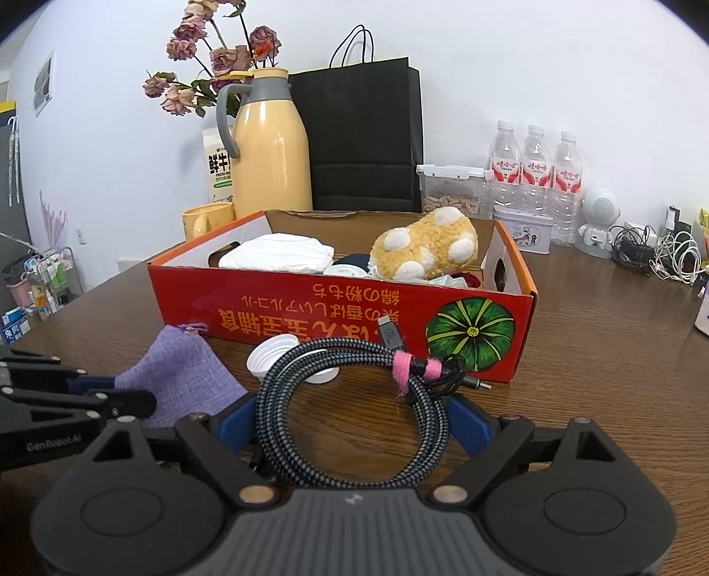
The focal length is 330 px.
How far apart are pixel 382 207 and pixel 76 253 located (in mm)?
1702

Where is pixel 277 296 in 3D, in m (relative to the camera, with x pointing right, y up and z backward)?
(-0.056, 0.017, -0.234)

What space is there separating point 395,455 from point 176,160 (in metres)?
1.014

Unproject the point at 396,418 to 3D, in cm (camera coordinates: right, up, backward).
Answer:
(2.6, -6.0, -19.7)

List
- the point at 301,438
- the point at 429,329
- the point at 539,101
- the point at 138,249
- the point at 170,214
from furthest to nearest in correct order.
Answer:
the point at 138,249 → the point at 170,214 → the point at 539,101 → the point at 429,329 → the point at 301,438

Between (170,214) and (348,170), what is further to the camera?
(170,214)

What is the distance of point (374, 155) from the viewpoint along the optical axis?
1.739 ft

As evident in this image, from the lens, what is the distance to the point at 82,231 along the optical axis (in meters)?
1.168

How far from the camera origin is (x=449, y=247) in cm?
26.3

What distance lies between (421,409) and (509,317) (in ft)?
0.313

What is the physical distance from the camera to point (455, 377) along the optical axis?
141mm

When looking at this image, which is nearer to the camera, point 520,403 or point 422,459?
point 422,459

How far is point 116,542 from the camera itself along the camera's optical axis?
33 millimetres

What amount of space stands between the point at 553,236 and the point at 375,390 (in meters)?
0.516

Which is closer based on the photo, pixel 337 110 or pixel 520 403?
pixel 520 403

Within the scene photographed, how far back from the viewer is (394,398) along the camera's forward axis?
0.214 m

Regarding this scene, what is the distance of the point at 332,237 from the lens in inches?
17.39

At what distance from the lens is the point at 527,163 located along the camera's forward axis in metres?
0.492

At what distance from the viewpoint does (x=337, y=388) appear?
0.733 feet

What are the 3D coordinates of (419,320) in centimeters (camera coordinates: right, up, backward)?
(4.2, 0.0, -21.1)

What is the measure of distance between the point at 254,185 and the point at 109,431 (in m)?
0.490

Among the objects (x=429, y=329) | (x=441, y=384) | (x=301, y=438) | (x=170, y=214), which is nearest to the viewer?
(x=441, y=384)

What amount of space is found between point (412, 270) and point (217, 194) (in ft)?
1.695
